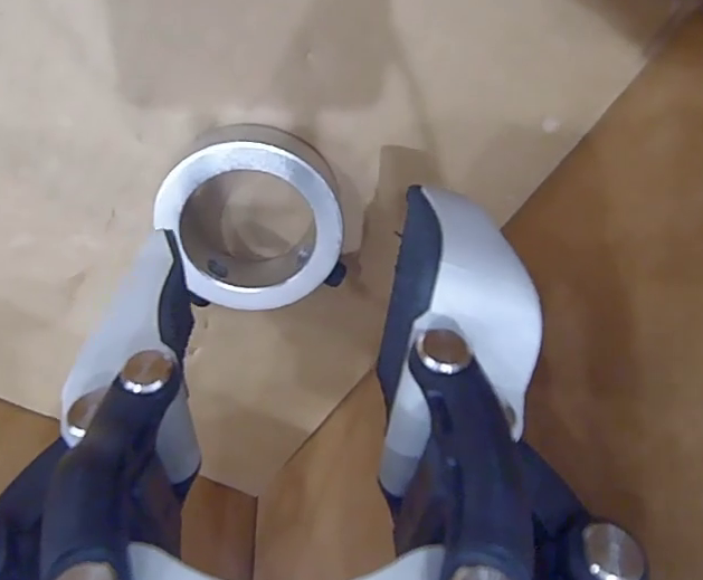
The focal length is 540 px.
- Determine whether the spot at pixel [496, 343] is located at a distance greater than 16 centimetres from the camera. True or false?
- False.
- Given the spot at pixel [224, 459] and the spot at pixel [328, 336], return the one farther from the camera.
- The spot at pixel [224, 459].
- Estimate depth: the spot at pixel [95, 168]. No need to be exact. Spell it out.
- Fourteen centimetres.
